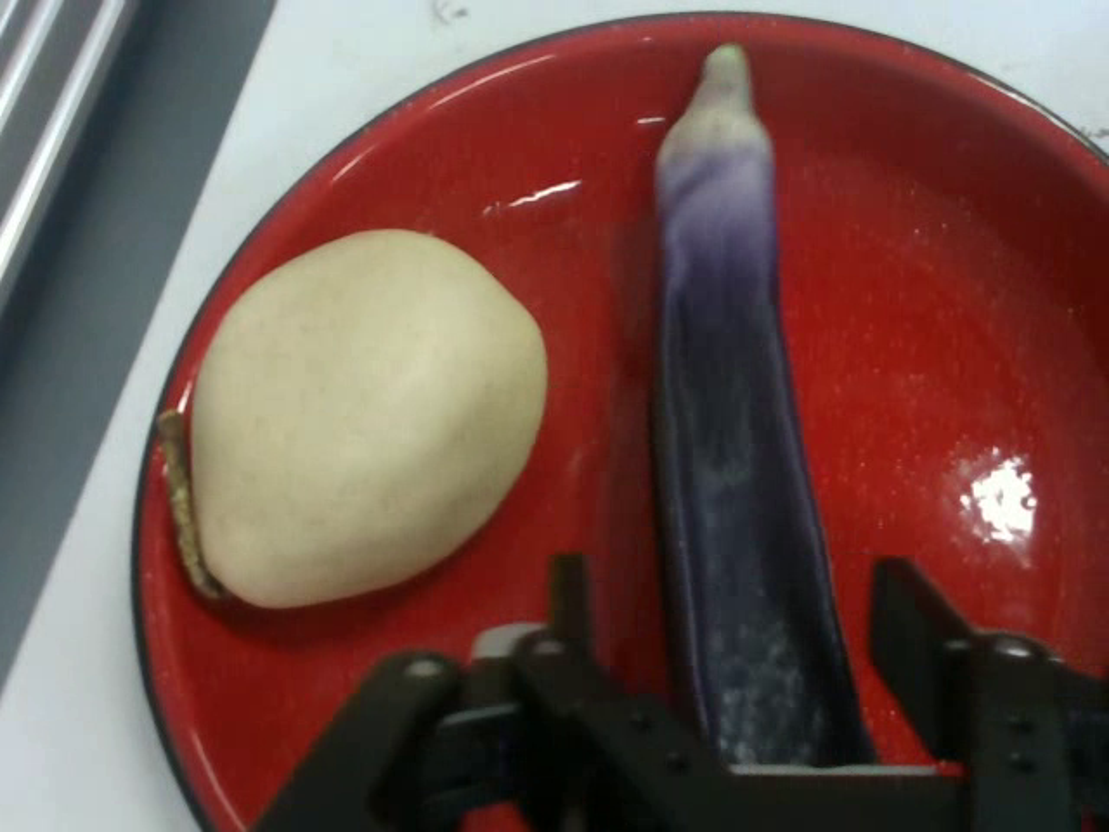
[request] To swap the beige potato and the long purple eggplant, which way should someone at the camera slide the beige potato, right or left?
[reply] right
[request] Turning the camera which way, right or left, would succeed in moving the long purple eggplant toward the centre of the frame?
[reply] right
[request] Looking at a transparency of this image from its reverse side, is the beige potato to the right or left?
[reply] right
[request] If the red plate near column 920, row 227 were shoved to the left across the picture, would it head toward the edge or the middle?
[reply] the middle
